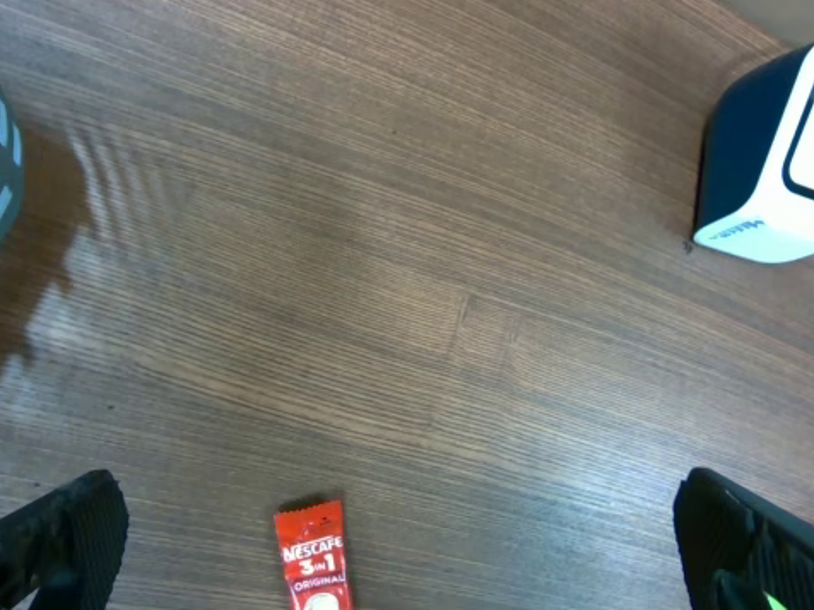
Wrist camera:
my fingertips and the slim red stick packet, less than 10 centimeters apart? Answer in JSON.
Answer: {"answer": false}
